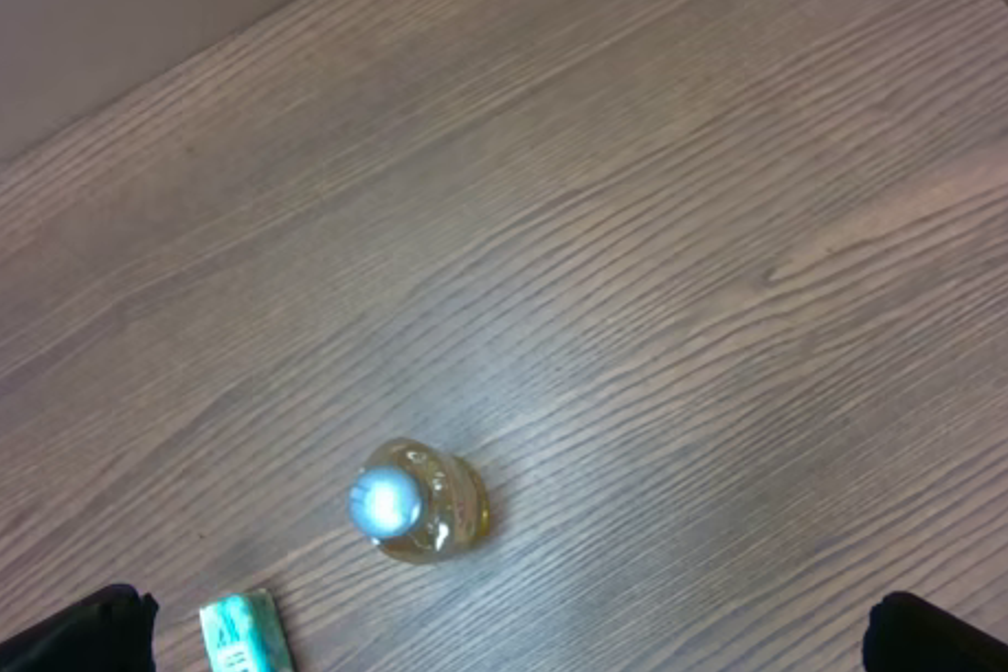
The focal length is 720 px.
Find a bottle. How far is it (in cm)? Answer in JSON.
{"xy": [418, 504], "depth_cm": 37.2}
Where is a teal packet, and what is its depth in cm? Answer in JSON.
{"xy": [242, 635], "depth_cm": 40.4}
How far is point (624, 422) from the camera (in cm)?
46.0
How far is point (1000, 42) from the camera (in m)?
0.495
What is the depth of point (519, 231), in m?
0.493
